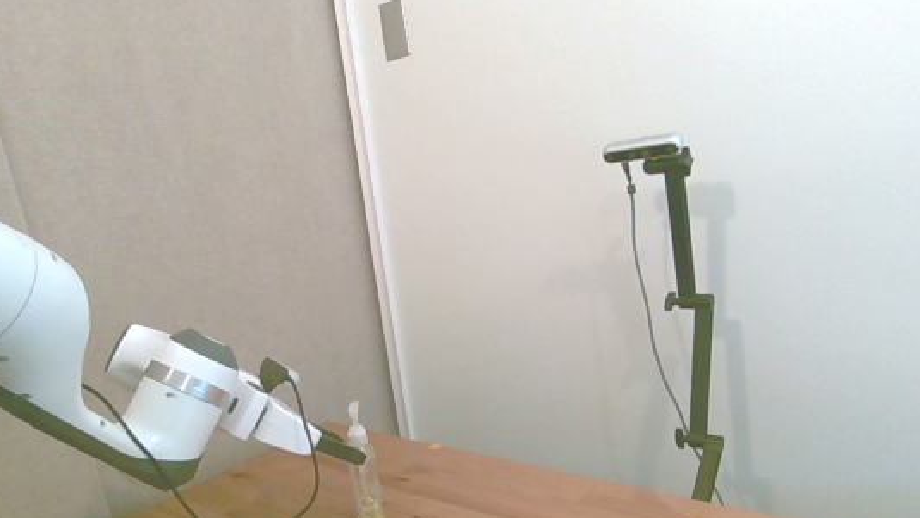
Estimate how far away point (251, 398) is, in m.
0.832
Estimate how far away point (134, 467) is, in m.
0.709
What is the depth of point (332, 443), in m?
0.919
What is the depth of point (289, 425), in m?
0.839
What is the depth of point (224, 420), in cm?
84.8
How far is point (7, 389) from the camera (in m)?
0.583
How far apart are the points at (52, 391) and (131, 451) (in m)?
0.127
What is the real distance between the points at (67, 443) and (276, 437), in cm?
24.7
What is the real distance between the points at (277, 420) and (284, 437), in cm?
2.3
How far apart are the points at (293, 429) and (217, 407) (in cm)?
10.9
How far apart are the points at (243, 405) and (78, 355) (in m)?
0.256
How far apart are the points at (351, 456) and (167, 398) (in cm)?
28.9
